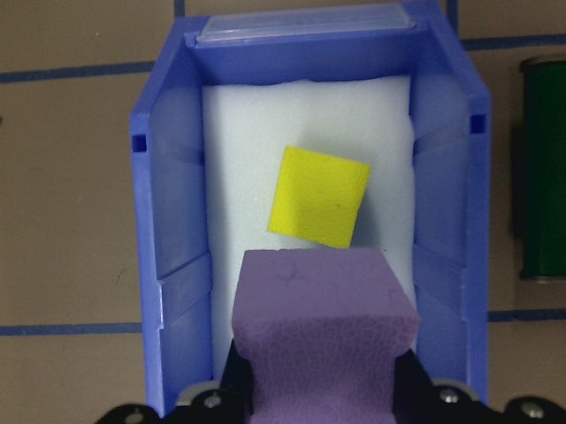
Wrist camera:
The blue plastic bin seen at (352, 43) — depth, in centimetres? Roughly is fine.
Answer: About 30 centimetres from the camera.
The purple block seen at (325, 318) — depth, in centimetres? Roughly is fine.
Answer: About 13 centimetres from the camera.
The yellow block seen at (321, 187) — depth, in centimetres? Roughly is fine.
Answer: About 28 centimetres from the camera.
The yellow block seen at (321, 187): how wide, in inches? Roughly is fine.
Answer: 2 inches or so.
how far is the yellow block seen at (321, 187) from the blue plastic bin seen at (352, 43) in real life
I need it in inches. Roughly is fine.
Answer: Roughly 4 inches in a straight line.
